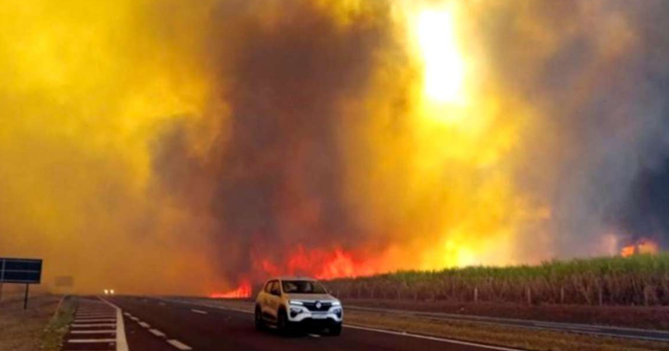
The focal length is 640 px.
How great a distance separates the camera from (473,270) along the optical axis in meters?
54.8

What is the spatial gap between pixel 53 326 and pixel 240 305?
27611 mm

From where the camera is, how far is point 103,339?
21.3m

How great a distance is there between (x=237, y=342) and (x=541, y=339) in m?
10.1

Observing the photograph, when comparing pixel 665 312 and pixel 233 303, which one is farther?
pixel 233 303

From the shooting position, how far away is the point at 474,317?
36.2 m

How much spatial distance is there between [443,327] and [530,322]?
846cm

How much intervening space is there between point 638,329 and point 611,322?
5.26 meters

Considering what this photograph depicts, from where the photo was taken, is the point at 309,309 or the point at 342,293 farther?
the point at 342,293

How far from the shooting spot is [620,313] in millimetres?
34801

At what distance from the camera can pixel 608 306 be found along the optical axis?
36.5 metres

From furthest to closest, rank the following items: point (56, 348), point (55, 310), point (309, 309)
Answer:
1. point (55, 310)
2. point (309, 309)
3. point (56, 348)

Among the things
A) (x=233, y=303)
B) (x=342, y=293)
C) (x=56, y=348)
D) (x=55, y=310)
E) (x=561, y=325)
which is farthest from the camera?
(x=342, y=293)

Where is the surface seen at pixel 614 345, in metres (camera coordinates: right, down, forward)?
(8.55, 5.18, 19.45)

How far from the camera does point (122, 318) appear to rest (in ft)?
110

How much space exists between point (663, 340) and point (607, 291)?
1832cm

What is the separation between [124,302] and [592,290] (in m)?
48.3

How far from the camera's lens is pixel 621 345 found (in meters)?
19.6

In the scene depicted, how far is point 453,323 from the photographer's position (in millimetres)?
30734

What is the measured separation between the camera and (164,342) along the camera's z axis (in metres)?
19.1

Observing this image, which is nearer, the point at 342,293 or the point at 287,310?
the point at 287,310

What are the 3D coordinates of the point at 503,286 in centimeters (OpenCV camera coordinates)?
(1269, 835, 4803)

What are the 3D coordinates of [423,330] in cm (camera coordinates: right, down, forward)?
(356, 622, 2553)
